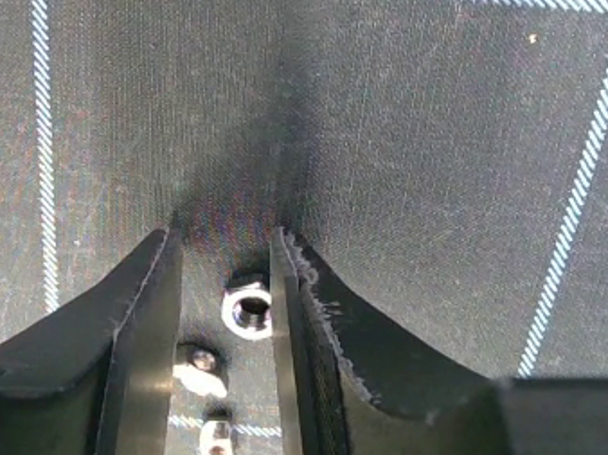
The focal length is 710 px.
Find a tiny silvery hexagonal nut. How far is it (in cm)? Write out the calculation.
Position in the image: (200, 367)
Edge pixels: (194, 393), (209, 350)
Size in the image = sqrt((209 - 194)^2 + (393 - 350)^2) = 46 px
Real size: about 1.1 cm
Depth = focal length * real size / size in the image = 710 * 1.1 / 46 = 17.0 cm
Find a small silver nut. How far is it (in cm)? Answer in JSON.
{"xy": [216, 439], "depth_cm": 17.0}
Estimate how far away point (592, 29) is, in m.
0.126
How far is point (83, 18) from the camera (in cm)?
13.6
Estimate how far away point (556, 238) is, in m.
0.143
